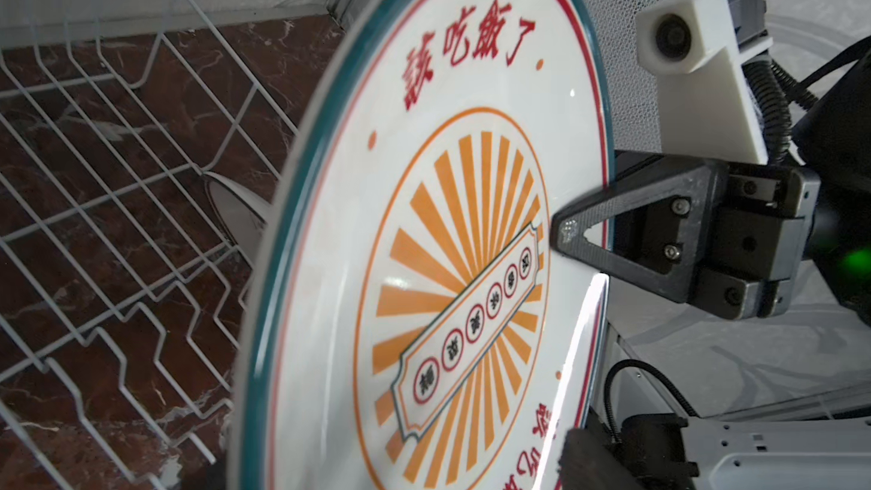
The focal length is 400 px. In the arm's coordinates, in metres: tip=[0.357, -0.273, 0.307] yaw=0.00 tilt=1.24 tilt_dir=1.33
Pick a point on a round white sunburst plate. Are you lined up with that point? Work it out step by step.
Round white sunburst plate: pixel (418, 362)
Going straight down, the gripper lands at: (382, 466)
Offset right in the image ≈ 0.007 m
Offset up in the image ≈ 0.024 m
Image right, in the arm's axes = (cos(yaw), sin(yaw)) = (cos(0.00), sin(0.00)) = (1.000, 0.000)
Image up, in the arm's axes = (-sin(yaw), cos(yaw)) = (0.000, 1.000)
Move = offset right × image right + offset up × image up = 0.007 × (1.000, 0.000) + 0.024 × (0.000, 1.000) = (0.007, 0.024) m
New position = tip + move = (0.357, -0.273) + (0.007, 0.024) = (0.364, -0.249) m
Length of the move = √(0.007² + 0.024²) = 0.025 m
Lined up (within 0.02 m)? 0.025 ≥ 0.02, so no
